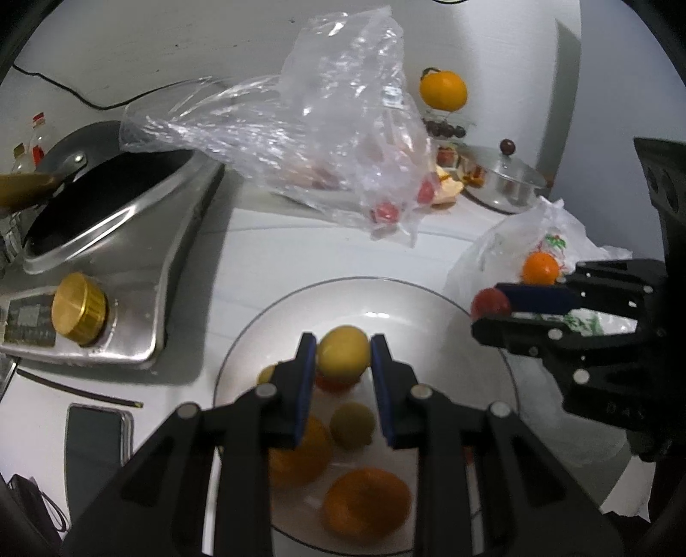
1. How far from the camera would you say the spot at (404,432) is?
approx. 6.6cm
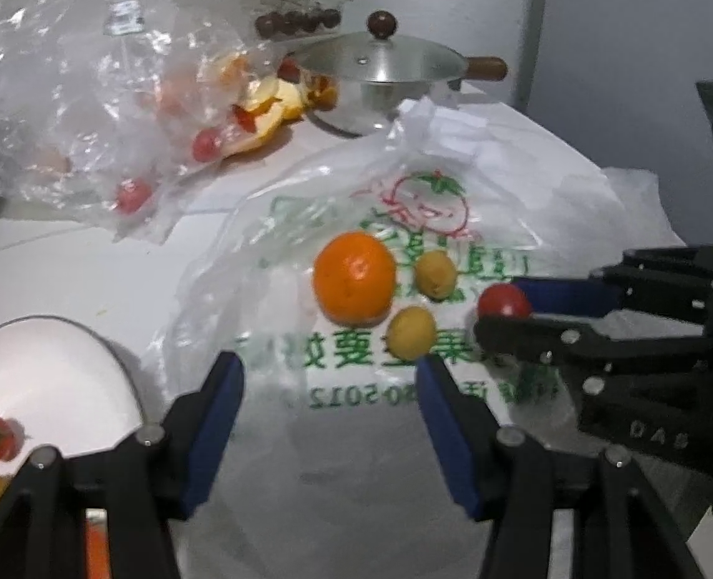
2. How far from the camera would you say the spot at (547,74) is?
approx. 46.0cm
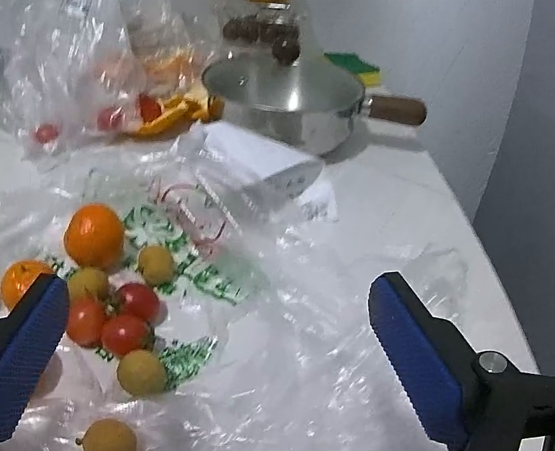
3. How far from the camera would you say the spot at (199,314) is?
approx. 25.1cm
